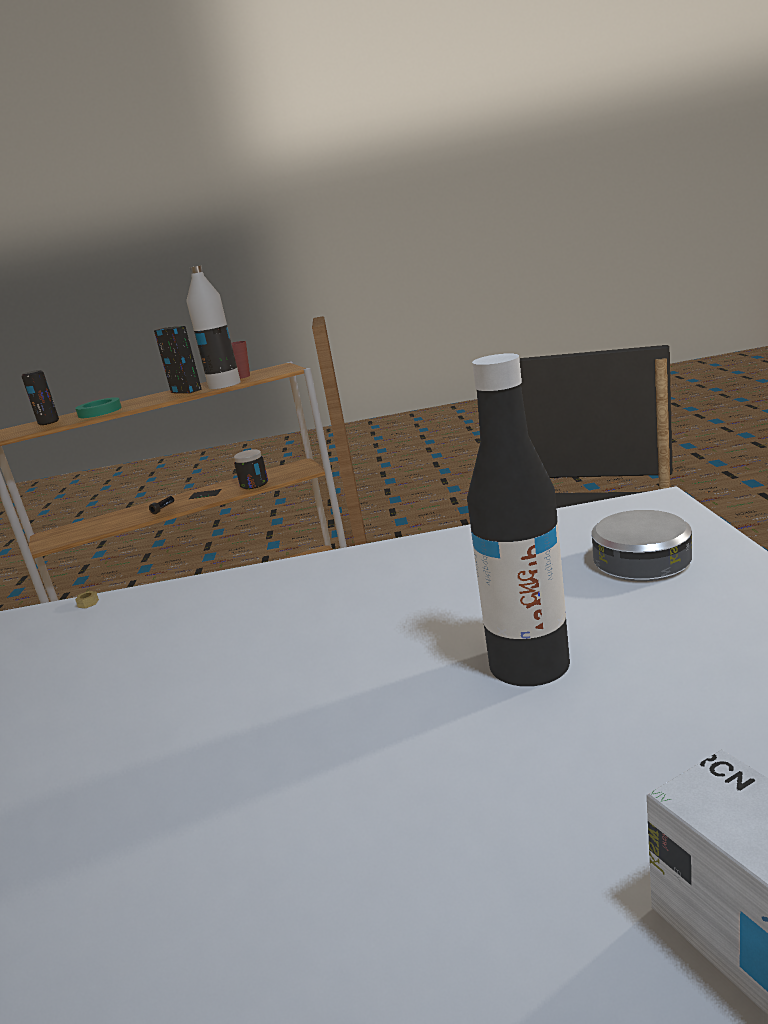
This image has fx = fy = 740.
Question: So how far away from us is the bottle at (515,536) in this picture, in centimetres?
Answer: Close to 48.8 cm.

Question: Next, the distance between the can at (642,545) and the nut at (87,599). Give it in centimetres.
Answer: About 55.8 cm.

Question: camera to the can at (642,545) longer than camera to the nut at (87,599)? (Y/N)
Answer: N.

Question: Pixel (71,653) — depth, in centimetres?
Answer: Its depth is about 69.4 cm.

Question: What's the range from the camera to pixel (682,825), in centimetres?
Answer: I'd estimate 31.3 cm.

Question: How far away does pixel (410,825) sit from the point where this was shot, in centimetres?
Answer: About 42.8 cm.

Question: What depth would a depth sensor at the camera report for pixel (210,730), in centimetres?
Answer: Depth: 54.6 cm.

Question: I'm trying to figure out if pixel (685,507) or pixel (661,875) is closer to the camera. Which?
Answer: Pixel (661,875) is closest.

